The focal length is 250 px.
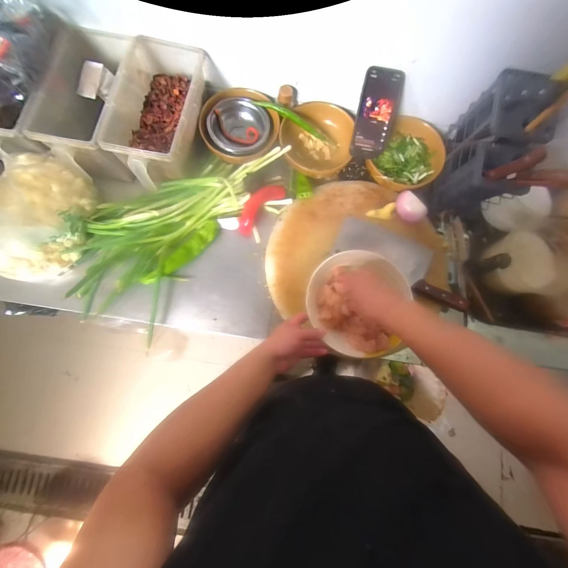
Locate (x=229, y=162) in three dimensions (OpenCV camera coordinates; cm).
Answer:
(-13.4, -29.7, 62.1)

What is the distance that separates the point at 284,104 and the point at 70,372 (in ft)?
5.07

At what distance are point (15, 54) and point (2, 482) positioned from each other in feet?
5.57

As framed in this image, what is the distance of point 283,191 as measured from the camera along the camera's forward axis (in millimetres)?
637

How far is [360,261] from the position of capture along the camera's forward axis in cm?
53.3

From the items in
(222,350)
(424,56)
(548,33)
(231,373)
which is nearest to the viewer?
(231,373)

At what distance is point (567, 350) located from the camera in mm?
695

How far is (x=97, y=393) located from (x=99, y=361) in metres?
0.16

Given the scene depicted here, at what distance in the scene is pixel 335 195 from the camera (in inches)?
24.43

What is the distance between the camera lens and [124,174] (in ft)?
1.98

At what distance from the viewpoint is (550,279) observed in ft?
1.83

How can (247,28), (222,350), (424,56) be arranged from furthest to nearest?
(222,350), (247,28), (424,56)

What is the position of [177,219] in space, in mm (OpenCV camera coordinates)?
(-244, -147, 581)

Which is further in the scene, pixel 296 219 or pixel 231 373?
pixel 296 219

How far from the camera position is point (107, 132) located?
0.52 m

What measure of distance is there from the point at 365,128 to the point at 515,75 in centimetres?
26.6

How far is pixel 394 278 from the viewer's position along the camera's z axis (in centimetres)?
51.7

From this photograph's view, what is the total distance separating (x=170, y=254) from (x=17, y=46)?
44.8cm

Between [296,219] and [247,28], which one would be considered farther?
[247,28]

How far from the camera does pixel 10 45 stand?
18.01 inches

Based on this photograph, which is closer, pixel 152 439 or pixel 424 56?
pixel 152 439

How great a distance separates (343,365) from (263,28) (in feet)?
4.80

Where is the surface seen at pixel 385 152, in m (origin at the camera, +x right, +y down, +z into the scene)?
(0.260, -0.337, 0.650)
